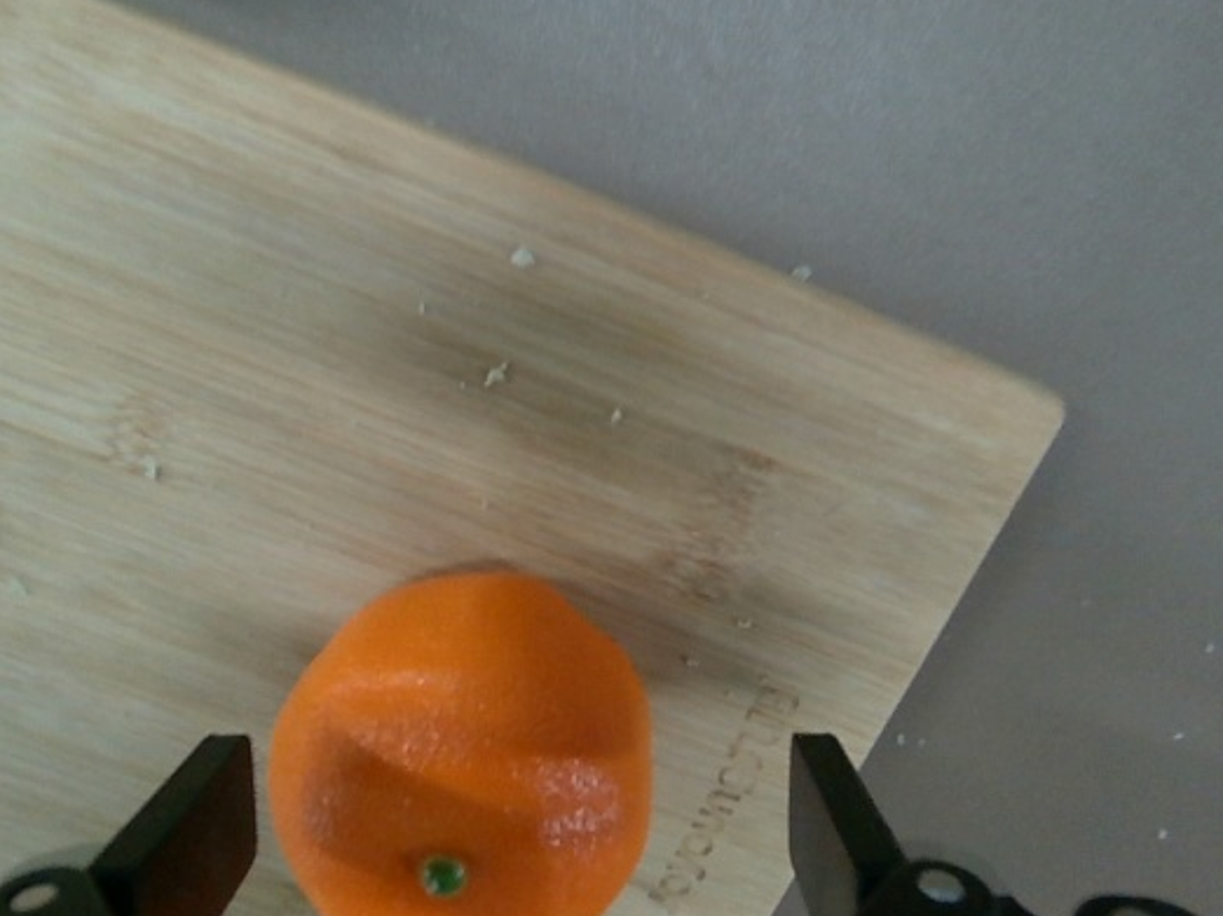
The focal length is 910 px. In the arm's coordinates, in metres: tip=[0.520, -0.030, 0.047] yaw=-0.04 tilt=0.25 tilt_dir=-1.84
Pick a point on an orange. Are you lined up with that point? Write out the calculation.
Orange: at (462, 774)
Spot straight below the gripper: (525, 753)
Gap right in the picture ~ -0.008 m
Gap up in the picture ~ 0.006 m, ignoring height (the point only appears below the landing spot because of the viewpoint)
Picture right, in the arm's axes = (cos(yaw), sin(yaw)) = (cos(-0.04), sin(-0.04)) = (0.999, -0.040)
Picture up, in the arm's axes = (-sin(yaw), cos(yaw)) = (0.040, 0.999)
Move = gap right * picture right + gap up * picture up = -0.008 * (0.999, -0.040) + 0.006 * (0.040, 0.999) = (-0.008, 0.006) m
Goal = tip + move = (0.520, -0.030) + (-0.008, 0.006) = (0.512, -0.024) m
Distance to move = sqrt((-0.008)**2 + 0.006**2) = 0.010 m
Lined up (within 0.02 m)? 0.010 < 0.02, so yes
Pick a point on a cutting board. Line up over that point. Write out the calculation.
Cutting board: at (254, 352)
Spot straight below the gripper: (525, 753)
Gap right in the picture ~ -0.059 m
Gap up in the picture ~ 0.064 m
Picture right, in the arm's axes = (cos(yaw), sin(yaw)) = (cos(-0.04), sin(-0.04)) = (0.999, -0.040)
Picture up, in the arm's axes = (-sin(yaw), cos(yaw)) = (0.040, 0.999)
Move = gap right * picture right + gap up * picture up = -0.059 * (0.999, -0.040) + 0.064 * (0.040, 0.999) = (-0.056, 0.066) m
Goal = tip + move = (0.520, -0.030) + (-0.056, 0.066) = (0.464, 0.036) m
Distance to move = sqrt((-0.056)**2 + 0.066**2) = 0.087 m
Lined up before moving (within 0.02 m)? 0.087 >= 0.02, so no
